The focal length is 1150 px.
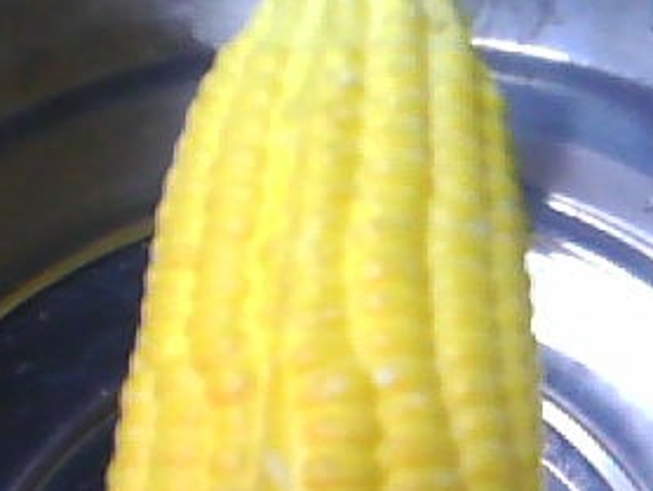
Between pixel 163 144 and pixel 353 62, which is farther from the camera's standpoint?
pixel 163 144

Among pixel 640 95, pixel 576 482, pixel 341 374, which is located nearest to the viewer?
pixel 341 374

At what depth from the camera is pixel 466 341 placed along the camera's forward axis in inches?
4.26

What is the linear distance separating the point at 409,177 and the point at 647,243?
10.3 cm

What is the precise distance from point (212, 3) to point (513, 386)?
100 millimetres

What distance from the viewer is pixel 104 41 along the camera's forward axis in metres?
0.190

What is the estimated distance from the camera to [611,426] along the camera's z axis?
20.7cm

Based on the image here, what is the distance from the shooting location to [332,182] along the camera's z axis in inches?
4.36

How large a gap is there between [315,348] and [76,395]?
11.3 centimetres

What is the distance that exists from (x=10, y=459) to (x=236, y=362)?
111mm

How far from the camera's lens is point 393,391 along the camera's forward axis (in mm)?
102

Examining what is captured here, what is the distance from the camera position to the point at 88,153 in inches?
7.89

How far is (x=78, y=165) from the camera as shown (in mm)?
201

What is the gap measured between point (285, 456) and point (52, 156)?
4.51 inches

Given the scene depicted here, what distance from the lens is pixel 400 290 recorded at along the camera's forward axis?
107 mm

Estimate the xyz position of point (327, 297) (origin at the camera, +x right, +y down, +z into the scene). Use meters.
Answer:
(0.000, 0.005, 0.105)

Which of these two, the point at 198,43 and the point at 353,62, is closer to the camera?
the point at 353,62

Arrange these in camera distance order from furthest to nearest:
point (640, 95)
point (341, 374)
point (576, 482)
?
point (576, 482) → point (640, 95) → point (341, 374)

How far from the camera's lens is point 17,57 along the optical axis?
0.186 m

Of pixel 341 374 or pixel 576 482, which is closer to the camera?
pixel 341 374

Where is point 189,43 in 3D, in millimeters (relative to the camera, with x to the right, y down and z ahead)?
(-23, -33, 192)

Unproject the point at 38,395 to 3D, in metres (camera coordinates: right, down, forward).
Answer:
(-0.051, 0.027, 0.203)
